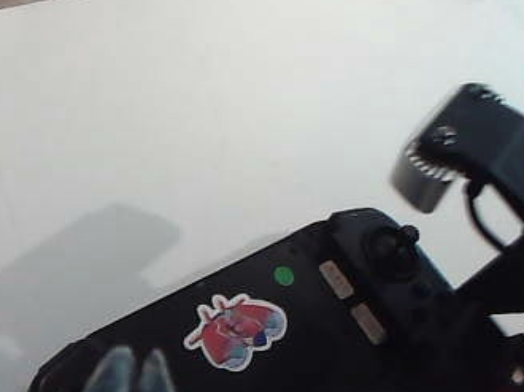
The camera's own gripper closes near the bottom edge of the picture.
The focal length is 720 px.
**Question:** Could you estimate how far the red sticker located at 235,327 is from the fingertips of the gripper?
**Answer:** 249 millimetres.

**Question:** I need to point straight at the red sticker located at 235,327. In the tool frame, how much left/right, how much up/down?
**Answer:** Right by 21 millimetres / down by 176 millimetres.

